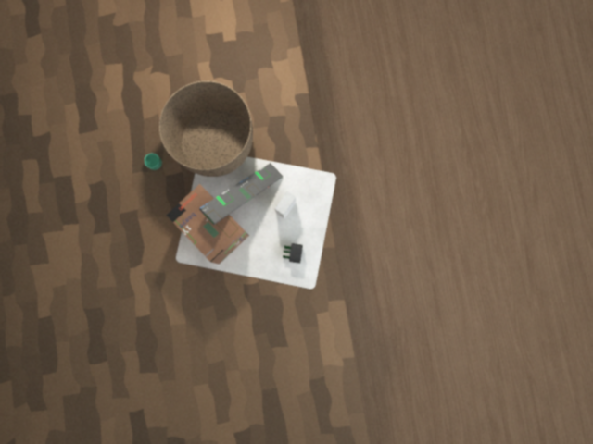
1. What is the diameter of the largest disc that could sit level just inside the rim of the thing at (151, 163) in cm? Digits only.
3.2
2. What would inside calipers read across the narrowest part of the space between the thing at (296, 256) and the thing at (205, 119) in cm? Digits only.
20.3
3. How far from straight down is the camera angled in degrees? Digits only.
7
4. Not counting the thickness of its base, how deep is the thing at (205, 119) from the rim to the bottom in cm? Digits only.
12.9
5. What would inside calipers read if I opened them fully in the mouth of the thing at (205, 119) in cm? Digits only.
18.8
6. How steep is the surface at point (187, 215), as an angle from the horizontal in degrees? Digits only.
0
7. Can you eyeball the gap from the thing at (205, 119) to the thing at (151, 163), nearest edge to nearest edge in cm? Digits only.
4.4
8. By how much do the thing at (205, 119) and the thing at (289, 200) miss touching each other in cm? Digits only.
11.7
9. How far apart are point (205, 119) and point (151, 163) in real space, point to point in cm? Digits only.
16.1
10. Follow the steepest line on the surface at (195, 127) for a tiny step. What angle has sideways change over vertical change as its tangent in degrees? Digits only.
90
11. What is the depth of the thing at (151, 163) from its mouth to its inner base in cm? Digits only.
1.9
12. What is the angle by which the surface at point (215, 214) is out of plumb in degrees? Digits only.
53
